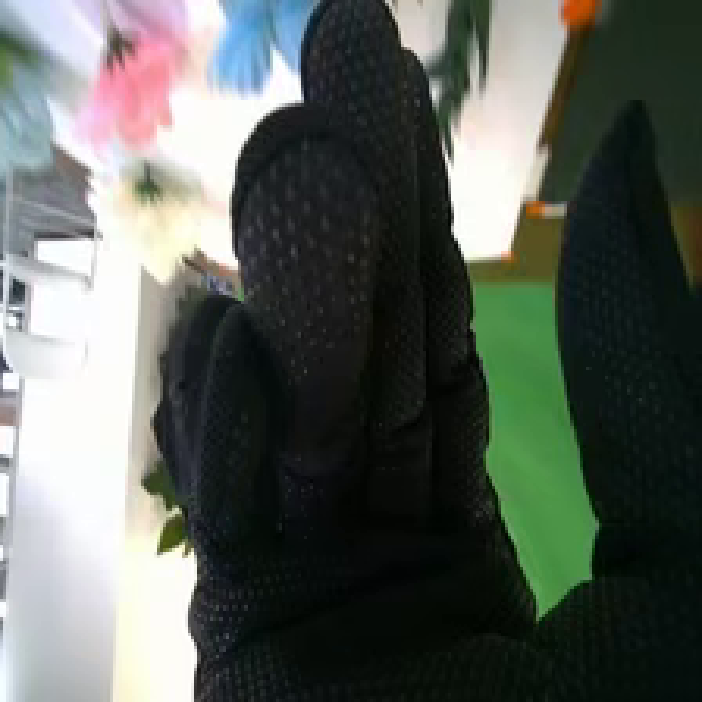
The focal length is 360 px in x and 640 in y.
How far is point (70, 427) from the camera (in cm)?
274.0
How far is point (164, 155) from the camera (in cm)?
23.2
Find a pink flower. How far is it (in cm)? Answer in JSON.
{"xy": [130, 98], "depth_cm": 14.1}
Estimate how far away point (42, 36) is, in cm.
16.2
